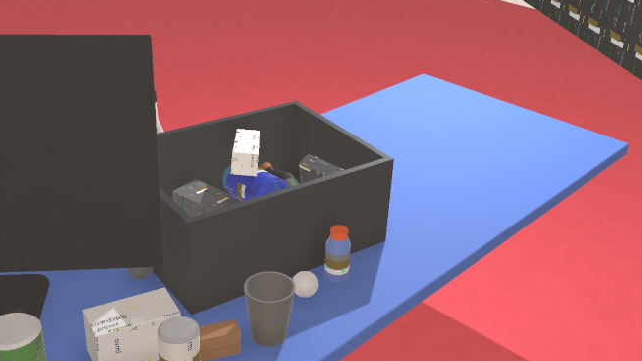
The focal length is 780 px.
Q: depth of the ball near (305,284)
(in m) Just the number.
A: 1.26
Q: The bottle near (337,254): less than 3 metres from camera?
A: yep
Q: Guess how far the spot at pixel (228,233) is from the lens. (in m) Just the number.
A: 1.20
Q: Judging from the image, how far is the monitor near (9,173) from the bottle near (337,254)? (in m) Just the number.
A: 0.52
